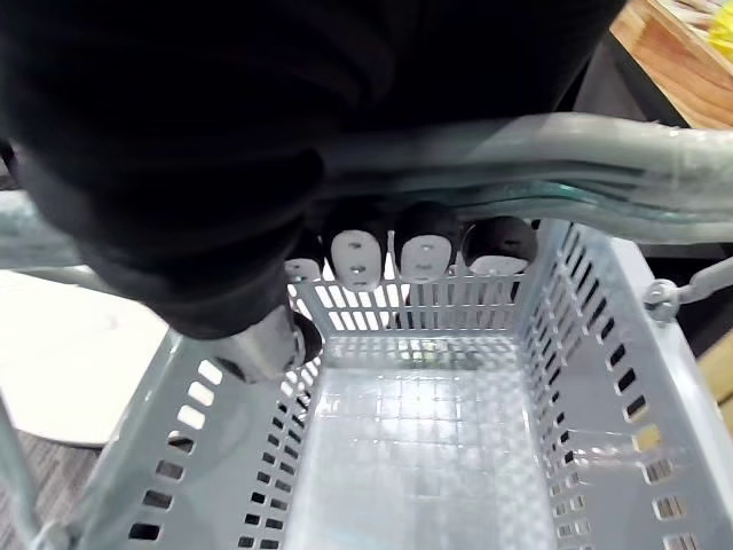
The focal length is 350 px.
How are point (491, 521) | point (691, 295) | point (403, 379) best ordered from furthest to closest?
1. point (403, 379)
2. point (491, 521)
3. point (691, 295)

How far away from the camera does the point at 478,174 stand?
76 mm

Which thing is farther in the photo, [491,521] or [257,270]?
[491,521]

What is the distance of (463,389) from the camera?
1.088ft

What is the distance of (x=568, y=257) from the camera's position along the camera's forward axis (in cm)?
22.2

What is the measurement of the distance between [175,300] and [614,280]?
7.43 inches

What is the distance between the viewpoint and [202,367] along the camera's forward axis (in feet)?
0.712

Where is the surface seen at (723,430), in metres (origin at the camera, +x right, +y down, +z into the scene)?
(0.110, 0.043, 0.101)

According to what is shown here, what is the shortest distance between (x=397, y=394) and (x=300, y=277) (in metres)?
0.267

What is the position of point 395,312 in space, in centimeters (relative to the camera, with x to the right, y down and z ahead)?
(3.8, 2.3, 34.1)

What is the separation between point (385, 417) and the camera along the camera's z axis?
12.87 inches

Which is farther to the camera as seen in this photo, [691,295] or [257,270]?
[691,295]

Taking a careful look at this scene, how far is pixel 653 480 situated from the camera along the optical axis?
0.427ft

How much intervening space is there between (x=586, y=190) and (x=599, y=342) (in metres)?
0.145

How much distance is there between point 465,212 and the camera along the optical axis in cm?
8.6

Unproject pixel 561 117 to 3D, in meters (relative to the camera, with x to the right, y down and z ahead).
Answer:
(0.040, -0.034, 0.068)

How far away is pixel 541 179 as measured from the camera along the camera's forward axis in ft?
0.245

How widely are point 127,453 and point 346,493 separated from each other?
0.210 meters

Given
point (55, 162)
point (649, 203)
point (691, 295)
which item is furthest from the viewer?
point (691, 295)

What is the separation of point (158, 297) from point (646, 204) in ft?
0.326

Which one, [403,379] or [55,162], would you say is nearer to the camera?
[55,162]

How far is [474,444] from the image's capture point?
302 millimetres
